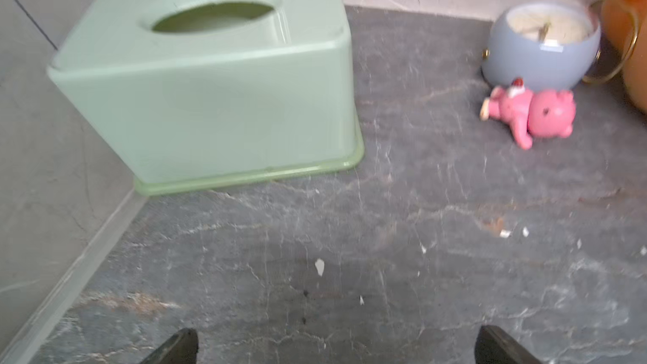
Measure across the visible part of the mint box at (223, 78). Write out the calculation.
True span ~ 17.1 cm
Opposite edges: (67, 98), (352, 62)
Span in pixels = sqrt((352 - 67)**2 + (98 - 62)**2) = 287 px
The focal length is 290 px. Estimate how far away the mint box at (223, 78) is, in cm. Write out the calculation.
Depth = focal length * true span / span in pixels = 290 * 17.1 / 287 = 17.3 cm
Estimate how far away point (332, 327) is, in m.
0.171
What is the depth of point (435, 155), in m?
0.238
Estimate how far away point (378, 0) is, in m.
0.407
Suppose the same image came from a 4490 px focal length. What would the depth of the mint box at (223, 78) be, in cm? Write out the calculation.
Depth = focal length * true span / span in pixels = 4490 * 17.1 / 287 = 267.5 cm
